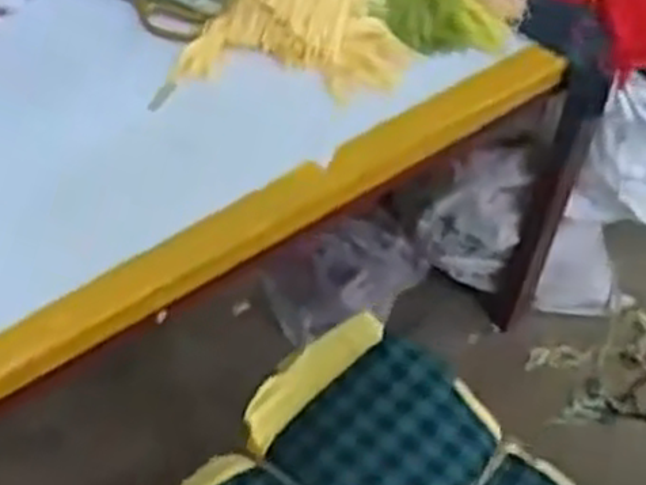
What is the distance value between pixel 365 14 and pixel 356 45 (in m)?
0.04

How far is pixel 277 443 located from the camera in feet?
3.44

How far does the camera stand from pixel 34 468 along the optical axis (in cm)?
158.2

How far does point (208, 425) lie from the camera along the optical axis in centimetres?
162.2

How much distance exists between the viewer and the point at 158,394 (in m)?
1.63

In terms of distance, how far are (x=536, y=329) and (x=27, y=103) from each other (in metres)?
0.90

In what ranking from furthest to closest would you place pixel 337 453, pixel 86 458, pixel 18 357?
pixel 86 458 → pixel 337 453 → pixel 18 357

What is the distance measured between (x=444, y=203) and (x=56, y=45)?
648mm

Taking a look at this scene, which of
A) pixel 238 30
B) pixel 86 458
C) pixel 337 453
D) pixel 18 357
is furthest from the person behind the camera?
pixel 86 458

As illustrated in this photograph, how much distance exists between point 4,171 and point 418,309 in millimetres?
788

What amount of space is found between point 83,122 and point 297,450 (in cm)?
40.9

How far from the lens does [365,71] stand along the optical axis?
3.605 feet

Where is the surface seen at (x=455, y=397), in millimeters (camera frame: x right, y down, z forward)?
(136, 159, 1043)

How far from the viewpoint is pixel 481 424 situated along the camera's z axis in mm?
1042

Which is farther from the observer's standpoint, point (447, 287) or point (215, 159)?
point (447, 287)

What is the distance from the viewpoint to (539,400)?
1.55 metres

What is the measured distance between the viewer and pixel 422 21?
110.5 centimetres

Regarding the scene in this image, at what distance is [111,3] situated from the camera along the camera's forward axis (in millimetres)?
1127

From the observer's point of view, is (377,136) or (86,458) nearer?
(377,136)

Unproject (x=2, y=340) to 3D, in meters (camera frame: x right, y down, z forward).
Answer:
(-0.280, 0.085, 0.863)

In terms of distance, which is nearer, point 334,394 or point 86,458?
point 334,394

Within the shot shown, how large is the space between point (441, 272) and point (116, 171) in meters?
0.69

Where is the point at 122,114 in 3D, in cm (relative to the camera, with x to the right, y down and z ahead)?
(-21.6, -13.8, 105.8)
